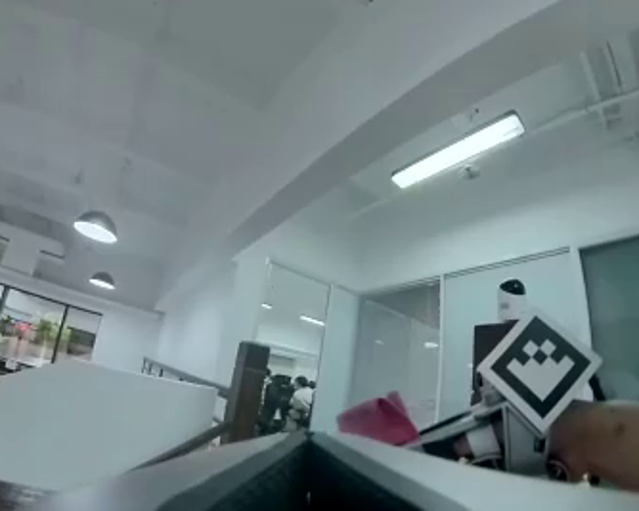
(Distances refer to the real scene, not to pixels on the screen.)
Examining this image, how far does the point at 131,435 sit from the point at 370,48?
7.238 ft

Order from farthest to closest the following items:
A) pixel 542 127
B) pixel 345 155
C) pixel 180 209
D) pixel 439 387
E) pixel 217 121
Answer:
pixel 180 209 > pixel 217 121 > pixel 439 387 > pixel 542 127 > pixel 345 155

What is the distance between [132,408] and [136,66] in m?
2.918

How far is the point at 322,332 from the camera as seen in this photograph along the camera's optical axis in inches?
123.56

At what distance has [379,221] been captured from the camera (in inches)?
140.96

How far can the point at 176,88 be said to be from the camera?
2525mm

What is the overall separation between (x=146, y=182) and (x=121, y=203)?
2.827 ft

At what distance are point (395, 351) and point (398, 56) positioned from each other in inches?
100.88

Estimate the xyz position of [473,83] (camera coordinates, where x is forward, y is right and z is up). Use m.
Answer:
(0.861, 0.512, 0.589)

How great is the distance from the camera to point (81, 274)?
187.56 inches

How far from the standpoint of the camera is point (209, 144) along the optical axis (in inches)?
124.29

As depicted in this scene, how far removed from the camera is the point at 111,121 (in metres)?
2.771

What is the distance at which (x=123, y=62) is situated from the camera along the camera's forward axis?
7.207 ft

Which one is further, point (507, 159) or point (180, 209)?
point (180, 209)

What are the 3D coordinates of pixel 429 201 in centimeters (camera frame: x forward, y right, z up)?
(306.7, 118.9, 59.9)

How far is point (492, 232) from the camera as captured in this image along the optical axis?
2.392m

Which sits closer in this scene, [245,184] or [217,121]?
[245,184]

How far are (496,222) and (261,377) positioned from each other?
2334 mm

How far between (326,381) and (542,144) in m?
3.142

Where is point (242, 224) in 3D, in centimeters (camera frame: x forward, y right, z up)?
(198.3, -53.7, 22.0)

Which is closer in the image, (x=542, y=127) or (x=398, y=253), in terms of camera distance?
(x=542, y=127)

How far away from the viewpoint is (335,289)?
3349mm

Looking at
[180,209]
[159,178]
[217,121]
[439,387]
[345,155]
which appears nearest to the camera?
[345,155]
